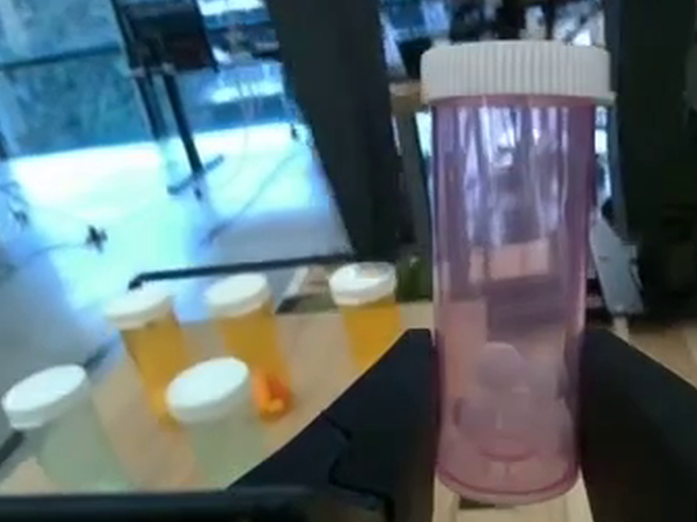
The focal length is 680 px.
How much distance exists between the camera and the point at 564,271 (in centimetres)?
8.3

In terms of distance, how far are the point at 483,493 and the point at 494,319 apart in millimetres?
25

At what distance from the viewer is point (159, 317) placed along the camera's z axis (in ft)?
0.966

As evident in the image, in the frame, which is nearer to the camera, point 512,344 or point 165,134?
point 512,344

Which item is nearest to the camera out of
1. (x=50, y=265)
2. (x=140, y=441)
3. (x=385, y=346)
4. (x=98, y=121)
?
(x=385, y=346)

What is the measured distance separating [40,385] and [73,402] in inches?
0.56

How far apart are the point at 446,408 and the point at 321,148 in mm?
41

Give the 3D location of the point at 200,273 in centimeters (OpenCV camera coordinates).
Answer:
(-64.3, 5.4, 311.3)

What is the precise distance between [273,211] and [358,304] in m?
3.422

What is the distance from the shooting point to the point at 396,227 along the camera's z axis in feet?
0.317

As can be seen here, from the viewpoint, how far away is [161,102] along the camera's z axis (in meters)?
4.623

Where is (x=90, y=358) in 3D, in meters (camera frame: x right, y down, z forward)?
(-0.933, 0.357, 2.618)

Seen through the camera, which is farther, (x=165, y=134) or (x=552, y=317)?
(x=165, y=134)

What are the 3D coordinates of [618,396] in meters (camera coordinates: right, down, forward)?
(0.032, 0.016, 0.077)

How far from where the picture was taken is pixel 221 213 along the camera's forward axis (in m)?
3.799

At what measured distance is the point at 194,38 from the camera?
13.885 ft

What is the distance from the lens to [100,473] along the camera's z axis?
25.8cm

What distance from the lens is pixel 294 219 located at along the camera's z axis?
3494 mm

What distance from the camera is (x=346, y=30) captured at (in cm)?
9.5

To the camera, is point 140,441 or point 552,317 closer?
point 552,317

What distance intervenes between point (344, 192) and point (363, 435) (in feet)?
0.125

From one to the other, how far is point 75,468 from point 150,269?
10.317ft

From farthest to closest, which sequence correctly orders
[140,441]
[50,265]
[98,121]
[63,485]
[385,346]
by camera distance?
[98,121] > [50,265] > [140,441] > [385,346] > [63,485]
